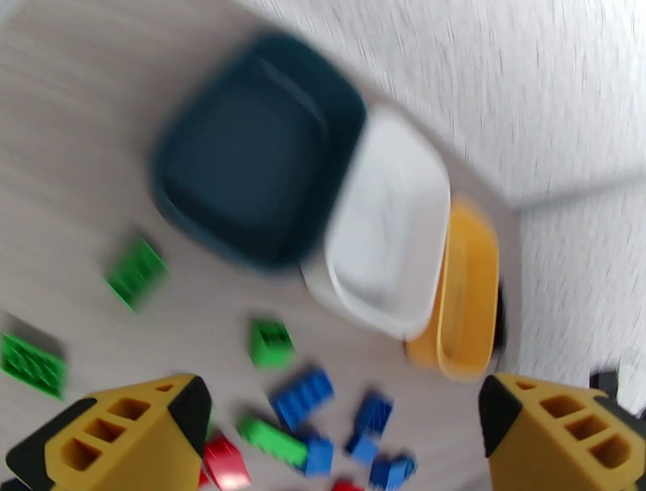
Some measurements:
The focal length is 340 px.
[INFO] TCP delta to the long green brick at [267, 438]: left: 0.059 metres / down: 0.190 metres / forward: 0.090 metres
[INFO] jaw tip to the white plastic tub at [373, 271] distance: 0.332 metres
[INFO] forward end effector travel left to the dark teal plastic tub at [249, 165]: 0.271 metres
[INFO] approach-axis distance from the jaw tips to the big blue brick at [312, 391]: 0.151 metres
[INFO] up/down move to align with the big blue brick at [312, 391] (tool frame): down: 0.191 metres
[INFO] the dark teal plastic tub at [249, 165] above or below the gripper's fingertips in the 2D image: above
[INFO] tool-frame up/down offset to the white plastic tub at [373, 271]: down: 0.142 metres
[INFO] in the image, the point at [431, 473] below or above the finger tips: below
